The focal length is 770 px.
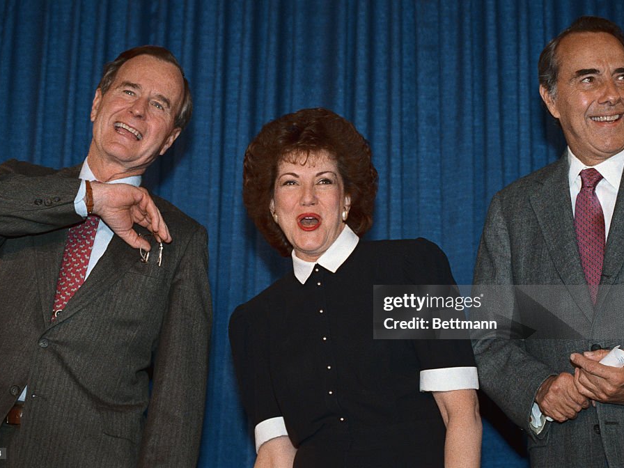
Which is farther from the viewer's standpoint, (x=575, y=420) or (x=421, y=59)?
(x=421, y=59)

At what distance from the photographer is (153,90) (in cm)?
266

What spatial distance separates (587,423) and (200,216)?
78.7 inches

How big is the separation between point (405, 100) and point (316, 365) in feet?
5.79

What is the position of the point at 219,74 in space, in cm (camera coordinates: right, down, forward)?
(-45, -77, 369)

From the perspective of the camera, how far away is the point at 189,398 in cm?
230

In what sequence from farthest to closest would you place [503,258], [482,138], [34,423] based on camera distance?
[482,138]
[503,258]
[34,423]

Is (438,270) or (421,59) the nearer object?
(438,270)

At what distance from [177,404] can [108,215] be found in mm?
595

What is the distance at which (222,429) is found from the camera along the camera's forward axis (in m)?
3.37

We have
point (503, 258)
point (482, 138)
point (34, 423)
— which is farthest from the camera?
point (482, 138)

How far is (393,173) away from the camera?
3.55m

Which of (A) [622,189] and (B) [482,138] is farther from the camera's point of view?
(B) [482,138]

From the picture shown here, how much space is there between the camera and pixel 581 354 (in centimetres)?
214

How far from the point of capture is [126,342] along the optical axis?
2.30 metres

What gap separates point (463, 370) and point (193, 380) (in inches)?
31.8

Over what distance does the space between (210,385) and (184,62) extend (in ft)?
5.07

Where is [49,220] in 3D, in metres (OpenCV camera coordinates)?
(-0.76, -0.04, 2.21)

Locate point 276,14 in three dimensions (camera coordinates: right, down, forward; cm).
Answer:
(-17, -107, 373)

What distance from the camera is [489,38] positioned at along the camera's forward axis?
364 cm

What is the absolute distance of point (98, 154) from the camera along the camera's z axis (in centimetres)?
259

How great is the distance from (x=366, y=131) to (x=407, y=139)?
196mm

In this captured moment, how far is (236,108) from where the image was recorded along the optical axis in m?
3.68
